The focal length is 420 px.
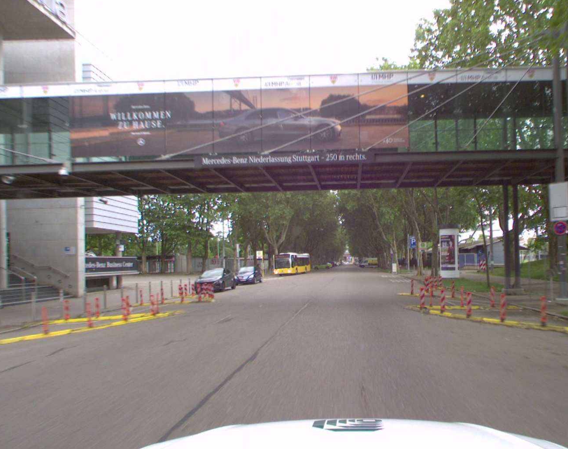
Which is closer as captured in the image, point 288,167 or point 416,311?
point 416,311

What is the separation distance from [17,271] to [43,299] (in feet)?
13.1

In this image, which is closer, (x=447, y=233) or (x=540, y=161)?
(x=540, y=161)

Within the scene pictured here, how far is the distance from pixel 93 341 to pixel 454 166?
12276 millimetres

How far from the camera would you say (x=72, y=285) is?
25.5 metres

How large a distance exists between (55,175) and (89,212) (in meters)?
12.7

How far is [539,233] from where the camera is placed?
15.0 metres

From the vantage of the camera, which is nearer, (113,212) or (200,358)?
(200,358)

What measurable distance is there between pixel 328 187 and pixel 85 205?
57.4 feet

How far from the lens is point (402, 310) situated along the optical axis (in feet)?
42.0

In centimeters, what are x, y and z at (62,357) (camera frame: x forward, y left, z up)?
(821, 396, -243)

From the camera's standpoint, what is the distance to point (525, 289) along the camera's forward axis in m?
19.0

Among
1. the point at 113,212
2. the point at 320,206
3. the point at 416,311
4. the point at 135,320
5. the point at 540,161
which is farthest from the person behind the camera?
the point at 320,206

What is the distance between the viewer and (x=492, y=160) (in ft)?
47.0

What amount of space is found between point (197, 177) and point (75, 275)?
12437 millimetres

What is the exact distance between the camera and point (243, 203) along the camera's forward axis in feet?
245

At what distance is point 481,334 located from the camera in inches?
322

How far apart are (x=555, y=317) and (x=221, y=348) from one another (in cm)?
889

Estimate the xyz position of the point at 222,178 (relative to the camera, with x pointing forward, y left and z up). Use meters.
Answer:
(17.39, 2.27, 1.73)

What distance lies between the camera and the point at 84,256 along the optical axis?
2640 cm

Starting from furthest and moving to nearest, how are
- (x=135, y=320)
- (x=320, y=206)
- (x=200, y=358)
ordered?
(x=320, y=206) → (x=135, y=320) → (x=200, y=358)

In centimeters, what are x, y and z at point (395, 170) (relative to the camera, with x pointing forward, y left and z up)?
(1617, -438, 208)

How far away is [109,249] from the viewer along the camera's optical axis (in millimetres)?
67915
